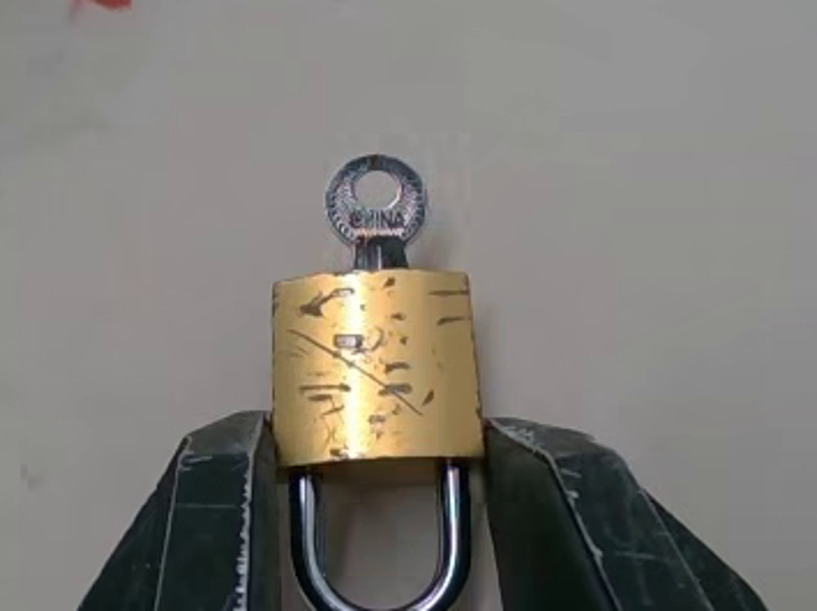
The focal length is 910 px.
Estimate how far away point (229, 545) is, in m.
0.073
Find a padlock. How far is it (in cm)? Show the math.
Location: (372, 344)
Opposite edges: (273, 397), (478, 397)
Span in pixels = 478 - 273 = 205 px
Real span ≈ 2.3 cm
Distance from the camera = focal length × real span / span in pixels = 910 × 2.3 / 205 = 10.2 cm
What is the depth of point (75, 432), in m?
0.115
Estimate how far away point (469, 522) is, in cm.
10.1
